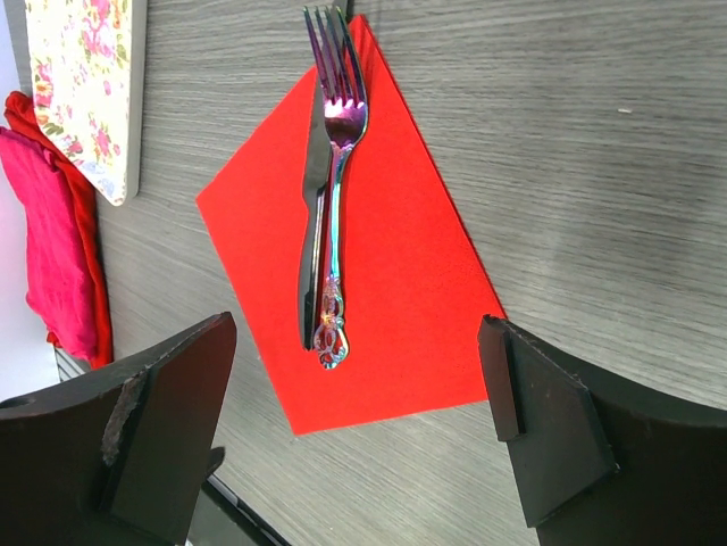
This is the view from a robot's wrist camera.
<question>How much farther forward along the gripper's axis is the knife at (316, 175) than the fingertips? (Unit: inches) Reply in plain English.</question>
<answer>The forward offset of the knife at (316, 175) from the gripper's fingertips along the gripper's pointing direction is 5.0in.</answer>
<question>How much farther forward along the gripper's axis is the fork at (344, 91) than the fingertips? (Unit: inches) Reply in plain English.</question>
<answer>The forward offset of the fork at (344, 91) from the gripper's fingertips along the gripper's pointing direction is 5.2in.</answer>
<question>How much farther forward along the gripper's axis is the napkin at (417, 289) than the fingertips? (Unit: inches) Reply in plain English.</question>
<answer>The forward offset of the napkin at (417, 289) from the gripper's fingertips along the gripper's pointing direction is 2.5in.</answer>
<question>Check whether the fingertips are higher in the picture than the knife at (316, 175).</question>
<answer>No.</answer>
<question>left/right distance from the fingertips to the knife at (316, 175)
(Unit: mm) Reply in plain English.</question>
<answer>The horizontal offset in the image from the tool tip to the knife at (316, 175) is 26mm to the left.</answer>
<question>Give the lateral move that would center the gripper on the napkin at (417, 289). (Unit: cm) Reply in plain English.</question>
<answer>Measured left/right from the fingertips, the napkin at (417, 289) sits 3.0cm to the right.</answer>
